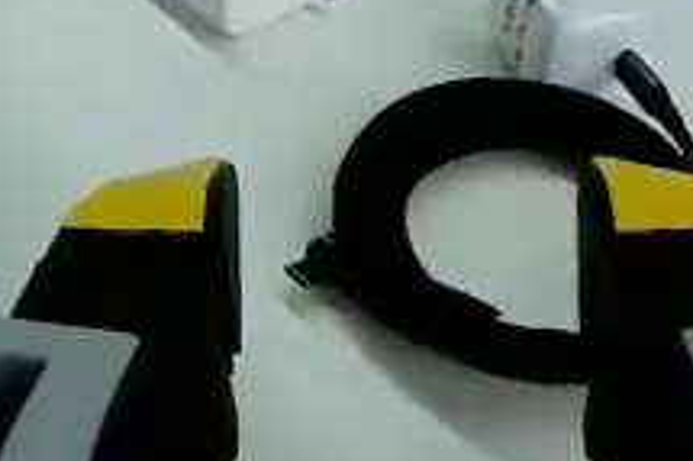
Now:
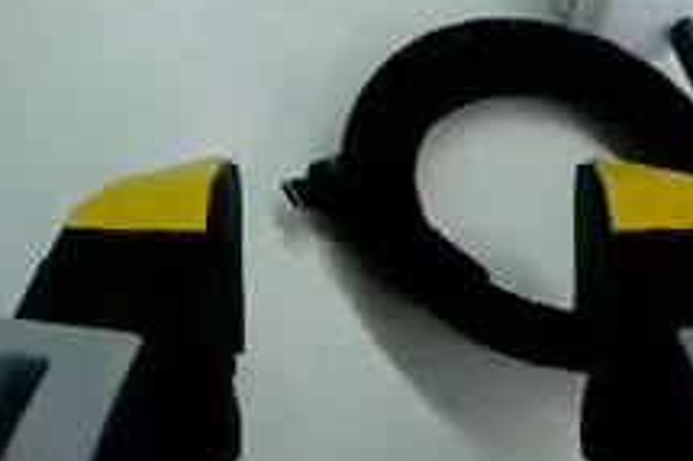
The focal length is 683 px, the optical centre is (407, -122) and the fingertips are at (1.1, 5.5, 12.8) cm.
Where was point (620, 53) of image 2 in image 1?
[571, 92]
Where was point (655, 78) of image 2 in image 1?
[608, 110]
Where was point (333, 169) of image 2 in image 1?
[329, 244]
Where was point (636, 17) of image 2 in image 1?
[579, 58]
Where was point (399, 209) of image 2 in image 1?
[398, 265]
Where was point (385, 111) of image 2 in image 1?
[365, 180]
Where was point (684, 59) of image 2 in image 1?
[632, 87]
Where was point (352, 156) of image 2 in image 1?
[343, 227]
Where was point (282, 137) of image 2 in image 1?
[270, 219]
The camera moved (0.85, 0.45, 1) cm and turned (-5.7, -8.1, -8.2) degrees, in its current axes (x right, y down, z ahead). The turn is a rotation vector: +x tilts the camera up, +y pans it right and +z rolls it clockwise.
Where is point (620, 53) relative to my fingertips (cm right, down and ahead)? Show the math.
Match in image 1: (571, 92)
Lens distortion: too large to triangulate
Depth by eye ≈ 17.3 cm
Right of the camera ≈ 5.7 cm
Down from the camera ≈ 4.7 cm
Offset = (right, down, depth) - fingertips = (5.7, 4.7, 17.3) - (1.1, 5.5, 12.8) = (4.6, -0.8, 4.5) cm
If I closed now, would that point be between the fingertips? no
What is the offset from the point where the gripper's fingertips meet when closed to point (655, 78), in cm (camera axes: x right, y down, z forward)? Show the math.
Match in image 1: (608, 110)
Lens distortion: too large to triangulate
Depth by eye ≈ 16.7 cm
Right of the camera ≈ 6.6 cm
Down from the camera ≈ 5.3 cm
Offset = (right, down, depth) - fingertips = (6.6, 5.3, 16.7) - (1.1, 5.5, 12.8) = (5.5, -0.2, 3.9) cm
If I closed now, would that point be between the fingertips? no
